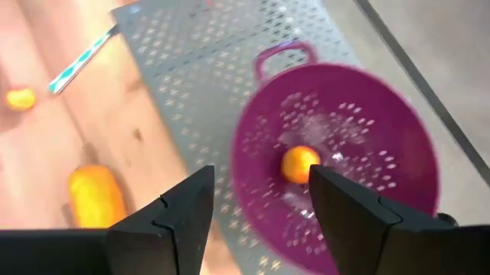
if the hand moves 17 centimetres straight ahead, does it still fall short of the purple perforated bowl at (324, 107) no
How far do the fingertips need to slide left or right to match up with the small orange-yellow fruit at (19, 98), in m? Best guess: 0.312 metres left.
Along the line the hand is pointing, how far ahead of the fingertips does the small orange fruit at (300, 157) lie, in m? Looks like 0.091 metres.
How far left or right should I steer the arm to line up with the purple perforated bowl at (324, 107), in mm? Best guess: 61 millimetres right.
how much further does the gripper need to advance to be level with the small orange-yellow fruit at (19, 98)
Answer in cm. Estimated 23.2 centimetres.
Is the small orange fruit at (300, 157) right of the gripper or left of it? Confirmed: right.
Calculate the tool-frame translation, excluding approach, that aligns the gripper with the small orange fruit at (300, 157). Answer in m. The gripper should go 0.035 metres right and 0.033 metres down.
